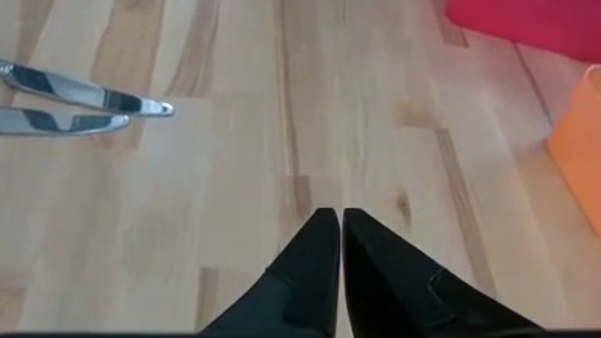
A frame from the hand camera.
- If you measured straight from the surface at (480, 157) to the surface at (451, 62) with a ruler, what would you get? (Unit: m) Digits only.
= 0.102
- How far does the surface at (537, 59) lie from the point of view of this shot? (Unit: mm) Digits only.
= 433
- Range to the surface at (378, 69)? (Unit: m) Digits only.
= 0.395
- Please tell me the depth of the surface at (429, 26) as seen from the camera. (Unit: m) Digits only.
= 0.439
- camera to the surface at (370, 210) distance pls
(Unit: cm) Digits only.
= 31.5
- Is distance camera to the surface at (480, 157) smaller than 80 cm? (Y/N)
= Y.
